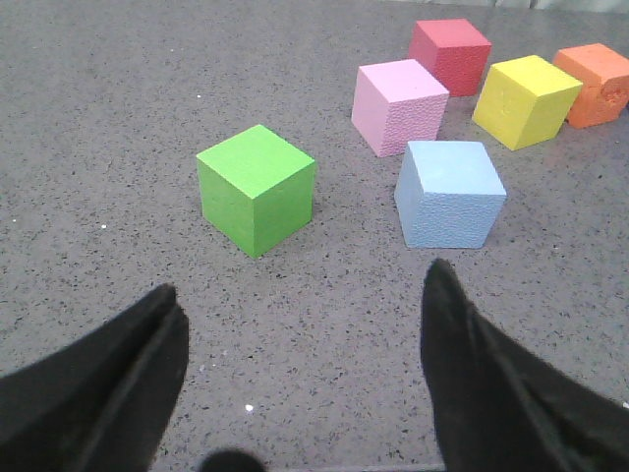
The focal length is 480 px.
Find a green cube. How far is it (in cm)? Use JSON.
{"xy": [257, 187], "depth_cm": 31.6}
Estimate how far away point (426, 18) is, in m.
0.681
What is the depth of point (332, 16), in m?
0.664
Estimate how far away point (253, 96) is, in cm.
50.6
